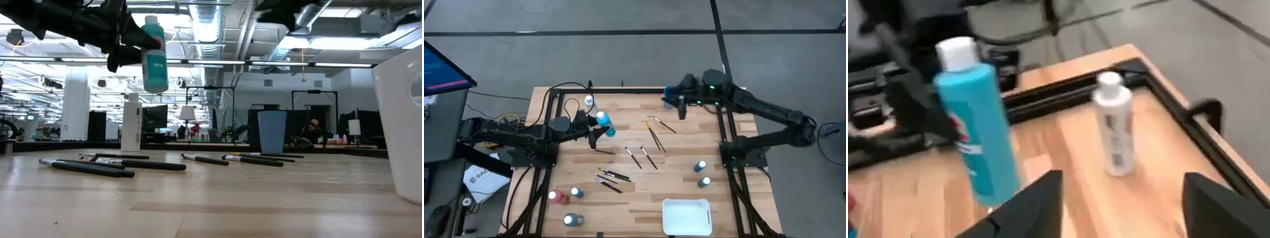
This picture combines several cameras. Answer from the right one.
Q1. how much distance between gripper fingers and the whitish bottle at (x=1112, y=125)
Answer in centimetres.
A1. roughly 40.2 cm

